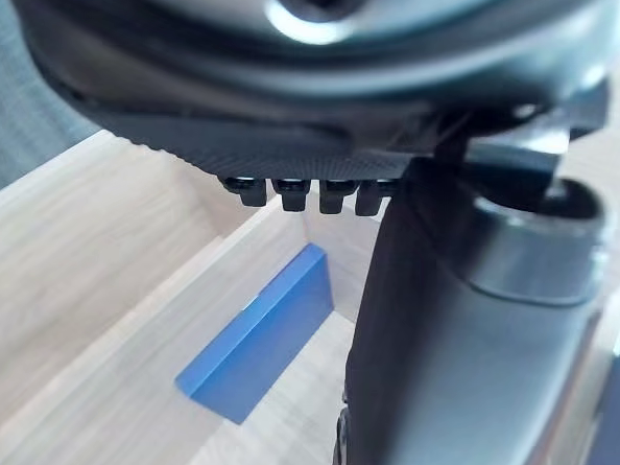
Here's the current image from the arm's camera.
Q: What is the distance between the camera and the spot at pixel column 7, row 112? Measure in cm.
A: Approximately 52 cm
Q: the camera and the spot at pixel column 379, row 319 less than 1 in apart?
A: No
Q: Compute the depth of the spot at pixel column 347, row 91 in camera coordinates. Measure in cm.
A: Approximately 5 cm
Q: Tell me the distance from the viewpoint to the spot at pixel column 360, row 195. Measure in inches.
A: Approximately 6 in
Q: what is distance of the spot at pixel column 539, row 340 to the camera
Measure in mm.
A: Approximately 40 mm
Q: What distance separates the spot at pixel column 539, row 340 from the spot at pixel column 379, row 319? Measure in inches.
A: Approximately 1 in
